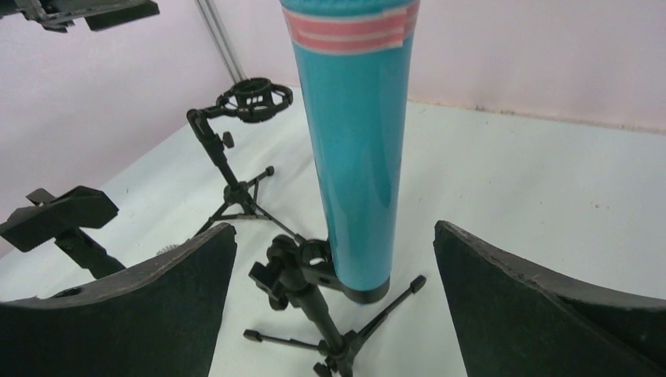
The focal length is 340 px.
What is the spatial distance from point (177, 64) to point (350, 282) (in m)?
0.850

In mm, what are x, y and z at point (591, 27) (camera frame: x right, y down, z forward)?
(348, -221, 455)

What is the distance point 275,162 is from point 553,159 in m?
0.447

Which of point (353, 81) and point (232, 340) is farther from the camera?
point (232, 340)

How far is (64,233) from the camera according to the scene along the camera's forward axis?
286 millimetres

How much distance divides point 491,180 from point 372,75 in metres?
0.437

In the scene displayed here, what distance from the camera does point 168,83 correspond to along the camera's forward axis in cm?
82.9

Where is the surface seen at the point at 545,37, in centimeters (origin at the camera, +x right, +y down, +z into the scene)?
(30.8, -22.5, 49.2)

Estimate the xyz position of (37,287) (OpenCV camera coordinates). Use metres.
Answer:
(-0.477, 0.156, 0.535)

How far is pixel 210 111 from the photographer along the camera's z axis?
0.403 meters

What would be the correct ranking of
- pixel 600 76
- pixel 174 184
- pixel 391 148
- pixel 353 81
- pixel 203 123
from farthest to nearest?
pixel 174 184
pixel 600 76
pixel 203 123
pixel 391 148
pixel 353 81

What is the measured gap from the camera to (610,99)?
0.500 m

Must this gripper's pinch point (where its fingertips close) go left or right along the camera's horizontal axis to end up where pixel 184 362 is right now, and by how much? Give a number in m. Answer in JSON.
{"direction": "left", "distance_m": 0.044}

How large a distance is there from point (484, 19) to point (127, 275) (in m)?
0.594

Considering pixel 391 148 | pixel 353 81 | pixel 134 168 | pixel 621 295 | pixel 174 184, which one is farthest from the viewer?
pixel 134 168

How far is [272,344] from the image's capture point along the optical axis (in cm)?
37.9

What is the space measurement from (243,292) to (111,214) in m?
0.206

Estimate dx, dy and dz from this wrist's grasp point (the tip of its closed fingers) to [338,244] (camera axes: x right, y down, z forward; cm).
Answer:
(0.2, 0.8, 0.9)

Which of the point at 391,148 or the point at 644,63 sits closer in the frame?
the point at 391,148

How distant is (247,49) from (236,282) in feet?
2.159

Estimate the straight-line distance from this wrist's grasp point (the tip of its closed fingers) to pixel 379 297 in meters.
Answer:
0.064

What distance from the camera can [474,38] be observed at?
1.802 ft

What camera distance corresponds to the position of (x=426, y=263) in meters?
0.406

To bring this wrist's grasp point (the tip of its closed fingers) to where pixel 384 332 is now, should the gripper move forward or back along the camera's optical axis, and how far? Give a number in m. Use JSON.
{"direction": "forward", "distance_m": 0.210}

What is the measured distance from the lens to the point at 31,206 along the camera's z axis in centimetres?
27.4

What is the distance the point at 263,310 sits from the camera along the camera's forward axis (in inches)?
16.25

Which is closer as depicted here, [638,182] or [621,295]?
[621,295]
